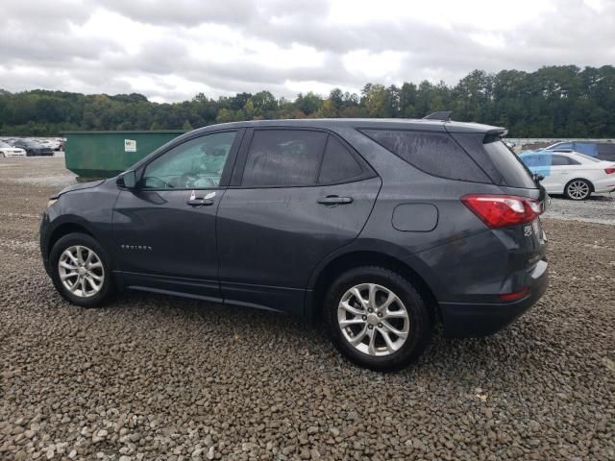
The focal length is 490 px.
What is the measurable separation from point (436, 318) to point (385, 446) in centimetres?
105

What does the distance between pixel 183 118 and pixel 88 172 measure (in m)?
61.6

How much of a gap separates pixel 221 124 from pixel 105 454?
2.48 meters

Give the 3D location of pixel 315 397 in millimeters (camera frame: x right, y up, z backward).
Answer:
(51, -1046, -3049)

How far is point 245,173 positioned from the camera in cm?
374

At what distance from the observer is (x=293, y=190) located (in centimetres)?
349

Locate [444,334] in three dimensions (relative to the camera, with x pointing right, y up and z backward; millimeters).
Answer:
(898, -684, -3186)

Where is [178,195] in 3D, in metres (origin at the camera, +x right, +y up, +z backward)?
(-1.05, 0.28, -3.93)

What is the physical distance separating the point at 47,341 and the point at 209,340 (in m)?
1.25

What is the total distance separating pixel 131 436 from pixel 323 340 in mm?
1656

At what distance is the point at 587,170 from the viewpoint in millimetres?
13484

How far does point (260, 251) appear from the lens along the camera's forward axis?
11.7 feet

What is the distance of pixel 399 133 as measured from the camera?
3.34m

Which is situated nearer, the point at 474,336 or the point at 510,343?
the point at 474,336

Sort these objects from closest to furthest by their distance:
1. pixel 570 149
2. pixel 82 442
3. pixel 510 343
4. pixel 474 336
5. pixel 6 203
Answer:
pixel 82 442, pixel 474 336, pixel 510 343, pixel 6 203, pixel 570 149

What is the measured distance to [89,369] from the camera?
11.0 feet

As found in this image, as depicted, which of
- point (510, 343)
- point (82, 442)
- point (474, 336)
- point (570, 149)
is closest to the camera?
point (82, 442)

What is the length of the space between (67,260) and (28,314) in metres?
0.56

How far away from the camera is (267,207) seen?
11.6ft

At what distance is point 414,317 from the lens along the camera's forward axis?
10.2ft

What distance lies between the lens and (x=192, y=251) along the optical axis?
12.6 feet

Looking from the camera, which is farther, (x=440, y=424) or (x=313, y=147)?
(x=313, y=147)
